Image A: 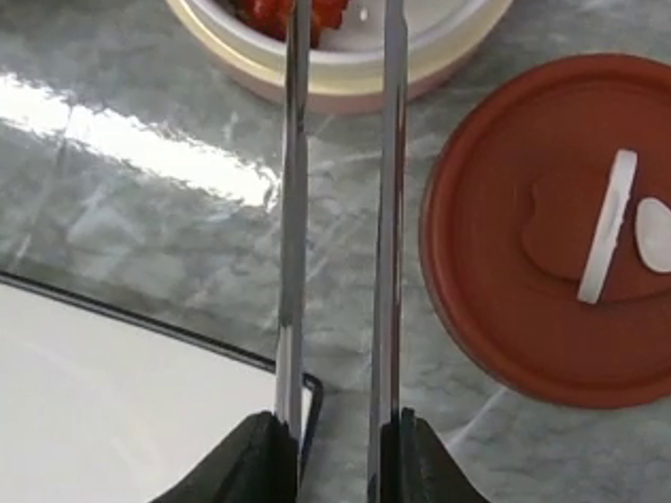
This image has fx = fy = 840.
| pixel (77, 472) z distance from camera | 270 mm |
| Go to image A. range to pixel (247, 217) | 286 mm |
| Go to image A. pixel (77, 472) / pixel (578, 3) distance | 229 mm |
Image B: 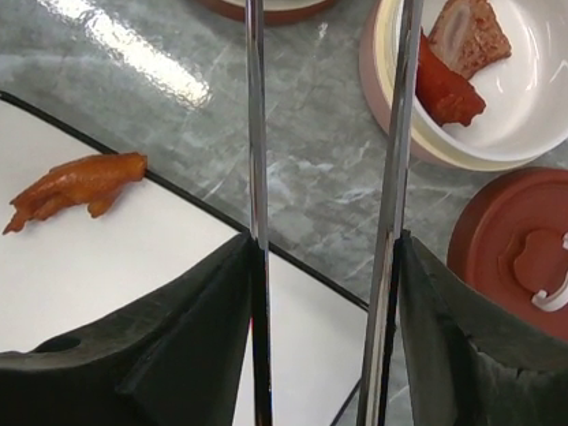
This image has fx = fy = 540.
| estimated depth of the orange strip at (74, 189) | 241 mm |
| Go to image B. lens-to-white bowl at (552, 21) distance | 262 mm |
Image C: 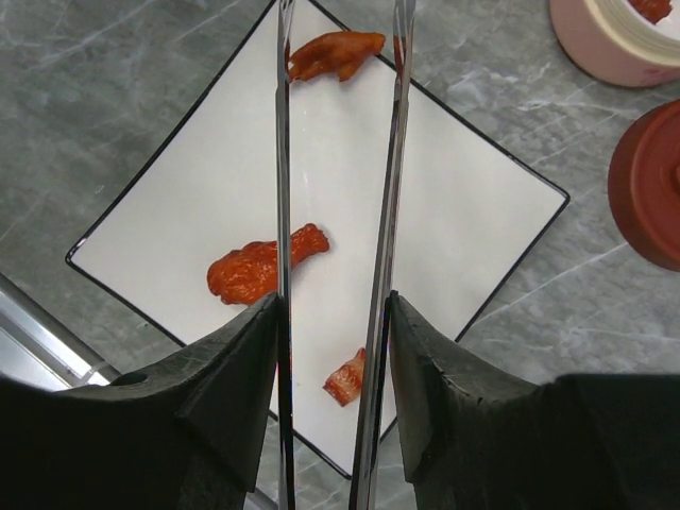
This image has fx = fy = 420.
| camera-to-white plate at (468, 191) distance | 256 mm |
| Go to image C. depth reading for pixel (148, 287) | 251 mm |
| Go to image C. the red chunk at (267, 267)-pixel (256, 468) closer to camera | pixel (256, 468) |
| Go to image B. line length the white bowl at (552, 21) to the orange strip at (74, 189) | 247 mm |
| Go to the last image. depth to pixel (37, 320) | 266 mm |
